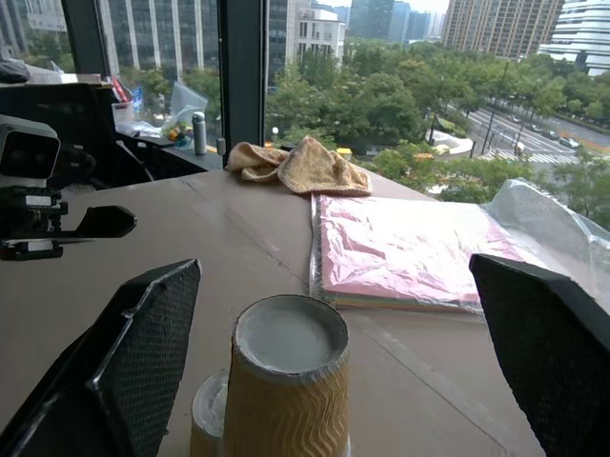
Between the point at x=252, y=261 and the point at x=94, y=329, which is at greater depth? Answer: The point at x=252, y=261
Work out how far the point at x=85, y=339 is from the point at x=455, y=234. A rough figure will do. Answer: 50 cm
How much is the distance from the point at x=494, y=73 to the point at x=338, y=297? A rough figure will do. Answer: 85 cm
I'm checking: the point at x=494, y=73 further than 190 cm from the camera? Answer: No
